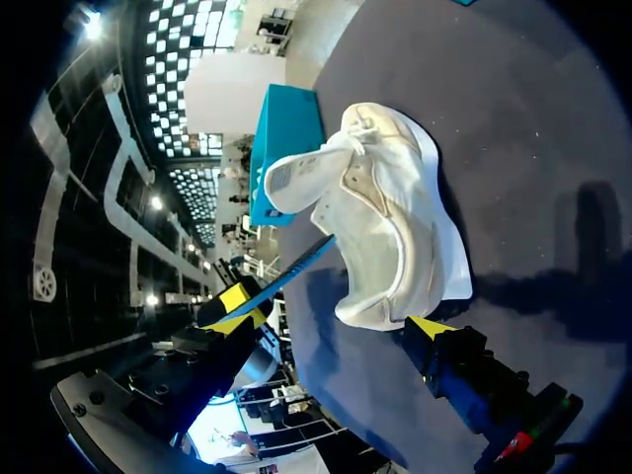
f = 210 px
Q: Which has the larger distance to the camera, pixel <168, 245> or pixel <232, 84>?
A) pixel <232, 84> B) pixel <168, 245>
A: B
Q: How far away does pixel <257, 182> sit from the point where this was shot?
A) 113.1 cm B) 272.2 cm C) 72.9 cm D) 175.4 cm
A: C
Q: Quick sanity check: pixel <260, 156> more than 50 cm out from the camera?
A) No B) Yes
A: B
Q: How much farther from the camera is pixel <256, 357> than pixel <404, 378>?
A) 8.4 cm B) 21.5 cm C) 34.3 cm D) 13.4 cm
A: D
Q: How far does the camera sit from pixel <174, 213>?
A) 430.7 cm B) 1343.4 cm C) 919.4 cm D) 629.3 cm
A: D
